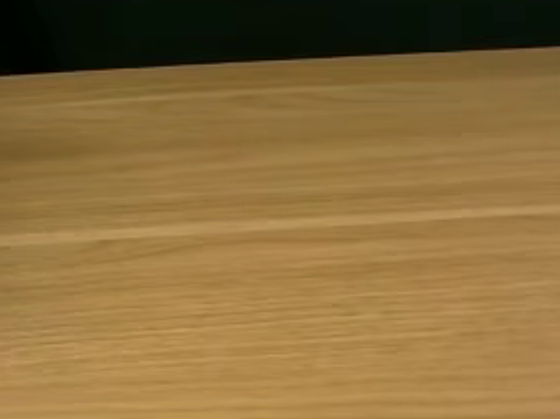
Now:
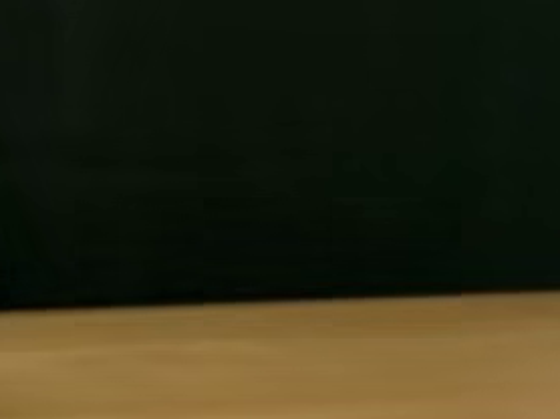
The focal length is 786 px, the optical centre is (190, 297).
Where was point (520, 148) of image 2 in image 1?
out of view
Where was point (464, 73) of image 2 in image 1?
out of view
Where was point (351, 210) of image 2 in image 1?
out of view
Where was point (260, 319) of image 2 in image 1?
[352, 68]
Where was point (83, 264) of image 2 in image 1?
[153, 37]
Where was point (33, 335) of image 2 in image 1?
[98, 87]
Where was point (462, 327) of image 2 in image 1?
out of view
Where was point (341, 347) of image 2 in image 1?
[446, 89]
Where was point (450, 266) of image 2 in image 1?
out of view
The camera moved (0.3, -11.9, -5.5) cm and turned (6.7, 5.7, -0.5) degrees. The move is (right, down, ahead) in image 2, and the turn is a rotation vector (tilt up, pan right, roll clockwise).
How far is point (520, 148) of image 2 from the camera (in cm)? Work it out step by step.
In image 1: out of view, so can't triangulate
Depth ≈ 72.9 cm
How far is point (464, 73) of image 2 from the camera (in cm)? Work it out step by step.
In image 1: out of view, so can't triangulate
Depth ≈ 69.4 cm
